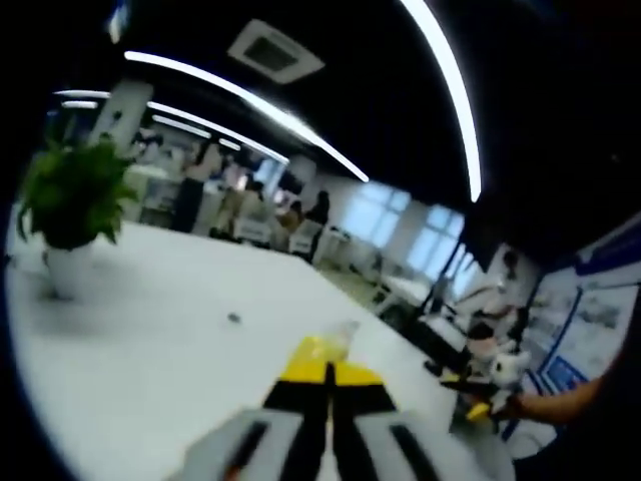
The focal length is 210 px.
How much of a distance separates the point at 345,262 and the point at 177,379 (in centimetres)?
473.0

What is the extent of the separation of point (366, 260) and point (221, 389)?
15.276 feet

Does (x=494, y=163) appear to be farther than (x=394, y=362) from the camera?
Yes

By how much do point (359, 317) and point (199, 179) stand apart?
2.424 meters

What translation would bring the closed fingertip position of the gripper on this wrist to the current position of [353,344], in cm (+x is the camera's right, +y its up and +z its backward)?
(7.8, -22.7, -53.5)

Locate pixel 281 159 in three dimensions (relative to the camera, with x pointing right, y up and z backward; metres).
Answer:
(-1.392, 2.891, -5.417)

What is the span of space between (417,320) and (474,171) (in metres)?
2.091

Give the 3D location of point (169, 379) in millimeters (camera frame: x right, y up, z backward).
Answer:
(-272, -200, -233)

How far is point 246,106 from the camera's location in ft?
11.565

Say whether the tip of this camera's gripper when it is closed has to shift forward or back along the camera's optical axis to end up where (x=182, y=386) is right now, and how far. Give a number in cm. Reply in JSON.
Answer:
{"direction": "forward", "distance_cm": 11.5}

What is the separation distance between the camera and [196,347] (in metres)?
0.338

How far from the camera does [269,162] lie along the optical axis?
5292mm

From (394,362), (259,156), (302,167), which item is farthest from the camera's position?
(302,167)

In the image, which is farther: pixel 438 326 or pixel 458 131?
pixel 458 131

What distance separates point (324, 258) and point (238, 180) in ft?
8.175

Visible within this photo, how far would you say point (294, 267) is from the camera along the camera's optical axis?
1136 mm

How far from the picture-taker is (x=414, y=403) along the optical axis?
45.9 centimetres

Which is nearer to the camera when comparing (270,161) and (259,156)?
(259,156)

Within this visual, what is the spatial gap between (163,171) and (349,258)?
4163 mm

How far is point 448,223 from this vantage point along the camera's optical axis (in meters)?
4.066

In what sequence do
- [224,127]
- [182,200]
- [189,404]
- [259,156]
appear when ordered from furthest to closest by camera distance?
[224,127] > [259,156] > [182,200] > [189,404]

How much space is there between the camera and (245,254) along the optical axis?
95.5 centimetres

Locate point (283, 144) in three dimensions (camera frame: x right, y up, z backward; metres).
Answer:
(-1.348, 3.356, -5.314)

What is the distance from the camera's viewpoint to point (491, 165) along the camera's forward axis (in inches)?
83.66

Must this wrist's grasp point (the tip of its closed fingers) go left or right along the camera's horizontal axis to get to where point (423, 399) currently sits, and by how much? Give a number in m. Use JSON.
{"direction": "right", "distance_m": 0.282}

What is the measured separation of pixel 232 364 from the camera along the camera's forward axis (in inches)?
14.00

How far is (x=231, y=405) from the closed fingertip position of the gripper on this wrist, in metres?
0.291
